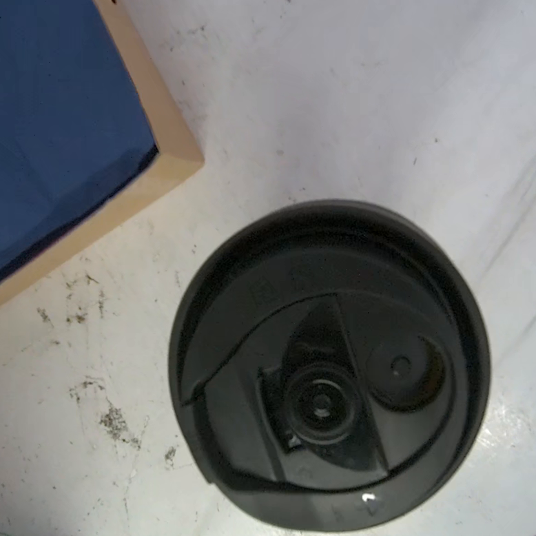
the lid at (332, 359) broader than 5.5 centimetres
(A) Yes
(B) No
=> A
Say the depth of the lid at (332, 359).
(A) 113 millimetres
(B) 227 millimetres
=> A
